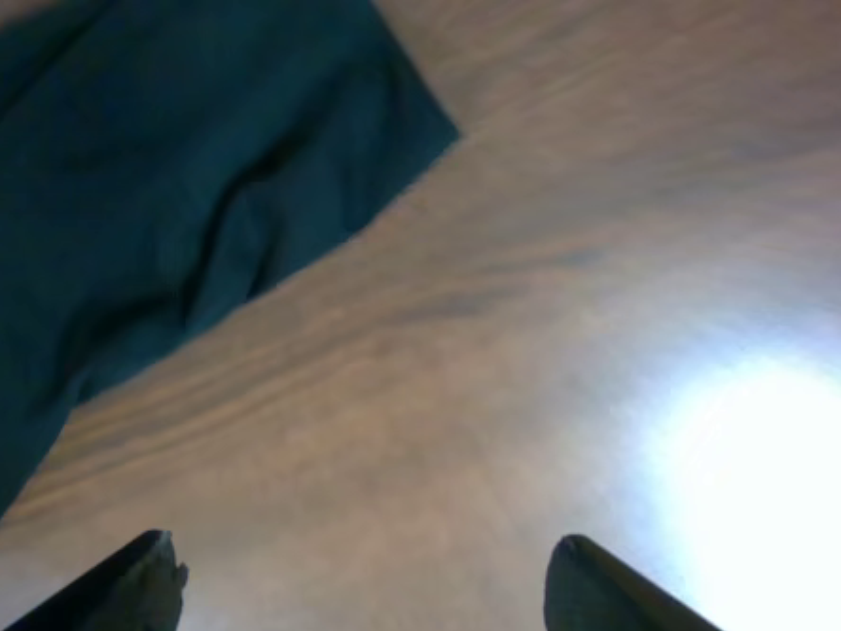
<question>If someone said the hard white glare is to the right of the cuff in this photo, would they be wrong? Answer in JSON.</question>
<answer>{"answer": "no"}</answer>
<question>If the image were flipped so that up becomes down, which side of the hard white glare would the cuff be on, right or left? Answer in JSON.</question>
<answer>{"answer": "left"}</answer>
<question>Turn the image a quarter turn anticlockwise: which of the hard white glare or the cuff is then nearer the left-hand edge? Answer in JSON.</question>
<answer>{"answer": "the cuff"}</answer>
